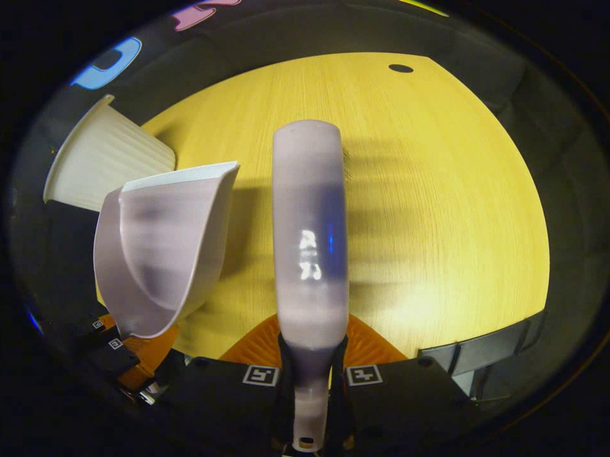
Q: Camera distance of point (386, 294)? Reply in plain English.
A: Looks like 24.1 cm.
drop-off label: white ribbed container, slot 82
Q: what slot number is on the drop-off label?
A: Slot 82
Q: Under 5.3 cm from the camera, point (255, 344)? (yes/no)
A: No.
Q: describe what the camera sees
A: A fisheye view of a yellow wood-grain table with a gripper holding a long pale lilac object in the middle, and a pale scoop-shaped item and a white ribbed container on the left.
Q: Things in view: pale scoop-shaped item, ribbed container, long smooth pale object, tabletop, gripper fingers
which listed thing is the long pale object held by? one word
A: Gripper
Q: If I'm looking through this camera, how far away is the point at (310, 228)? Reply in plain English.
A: The camera is 8.9 cm from the point at (310, 228).
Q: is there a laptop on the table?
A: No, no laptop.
